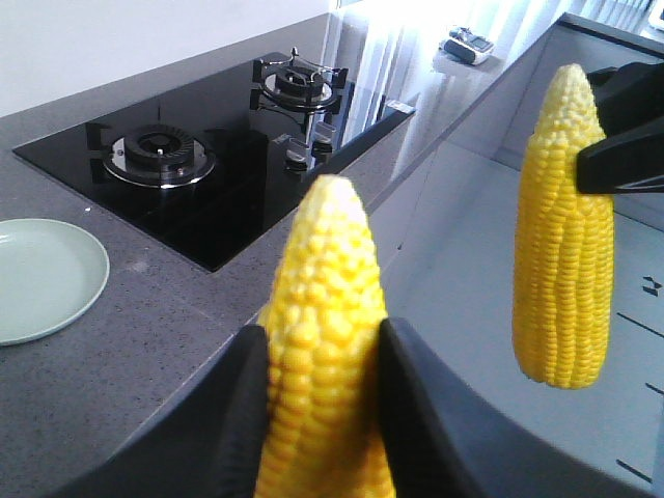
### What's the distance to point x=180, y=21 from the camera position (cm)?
110.8cm

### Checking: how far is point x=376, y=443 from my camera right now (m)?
0.128m

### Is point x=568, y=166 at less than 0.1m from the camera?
Nope

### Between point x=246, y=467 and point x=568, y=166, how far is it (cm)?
22.7cm

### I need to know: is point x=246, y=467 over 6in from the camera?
Nope

